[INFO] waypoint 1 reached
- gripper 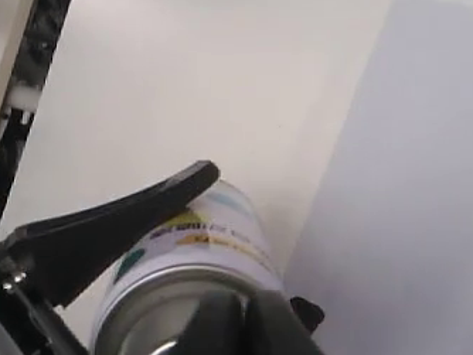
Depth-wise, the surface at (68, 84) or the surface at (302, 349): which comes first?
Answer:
the surface at (302, 349)
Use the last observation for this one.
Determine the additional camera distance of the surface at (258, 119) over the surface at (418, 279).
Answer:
0.130 meters
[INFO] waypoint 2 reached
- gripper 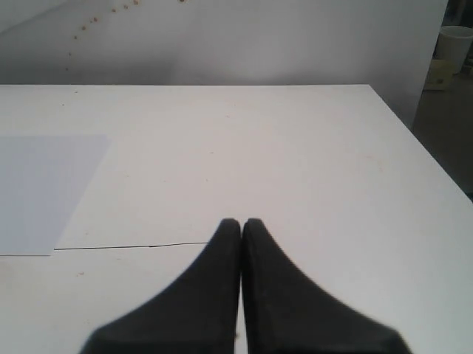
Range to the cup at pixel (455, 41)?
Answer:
1.883 meters
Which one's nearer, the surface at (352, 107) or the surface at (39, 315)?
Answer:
the surface at (39, 315)
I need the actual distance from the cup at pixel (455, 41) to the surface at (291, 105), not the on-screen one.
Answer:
1.714 meters
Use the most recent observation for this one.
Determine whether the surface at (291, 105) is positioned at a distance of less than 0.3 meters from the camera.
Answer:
no
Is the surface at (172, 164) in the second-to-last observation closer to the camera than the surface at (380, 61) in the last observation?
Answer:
yes
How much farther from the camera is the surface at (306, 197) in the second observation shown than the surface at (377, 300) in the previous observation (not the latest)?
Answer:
0.110 meters
